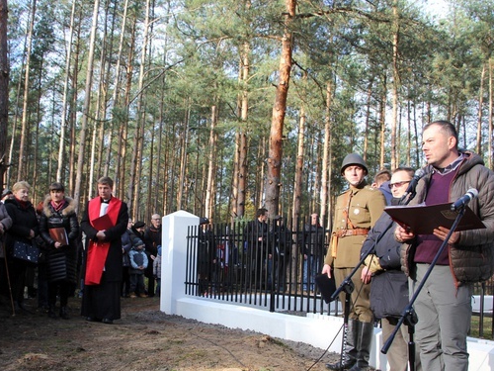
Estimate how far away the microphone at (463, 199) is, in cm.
271.7
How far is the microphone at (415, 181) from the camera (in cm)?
354.9
